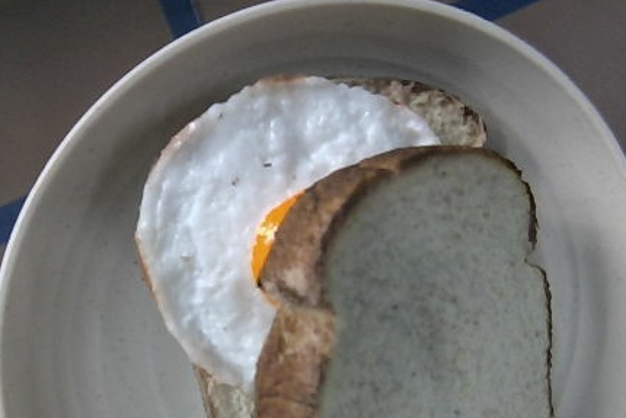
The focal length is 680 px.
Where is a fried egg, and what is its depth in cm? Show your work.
Location: (213, 206)
Endpoints: (165, 322), (348, 86)
Size in the image = √((348 − 165)² + (322 − 86)²) = 299 px
Actual size ≈ 8.0 cm
Depth = focal length × actual size ÷ size in the image = 680 × 8.0 ÷ 299 = 18.2 cm
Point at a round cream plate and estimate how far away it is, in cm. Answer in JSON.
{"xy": [32, 366], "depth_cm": 18.2}
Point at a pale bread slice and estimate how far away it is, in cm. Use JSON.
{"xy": [424, 409], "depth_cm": 15.6}
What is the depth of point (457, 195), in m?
0.15
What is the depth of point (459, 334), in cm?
16.0
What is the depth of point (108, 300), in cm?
19.7
